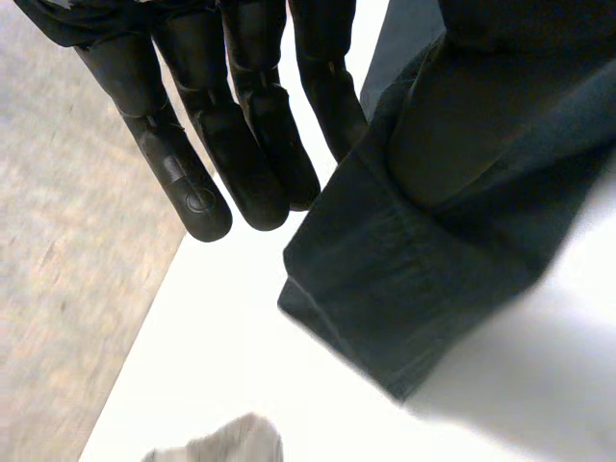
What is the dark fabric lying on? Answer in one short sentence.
The dark fabric is on a white surface.

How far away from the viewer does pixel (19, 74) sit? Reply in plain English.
Maybe 43.5 cm.

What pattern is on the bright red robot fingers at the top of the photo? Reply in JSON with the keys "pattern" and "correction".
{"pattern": null, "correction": "The robot fingers are black, not bright red, and they show no printed pattern."}

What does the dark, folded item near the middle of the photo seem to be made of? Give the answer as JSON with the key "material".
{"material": "fabric"}

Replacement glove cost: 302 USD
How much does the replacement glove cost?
302 USD

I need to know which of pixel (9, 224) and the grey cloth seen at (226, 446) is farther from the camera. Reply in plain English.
Pixel (9, 224) sits farther back.

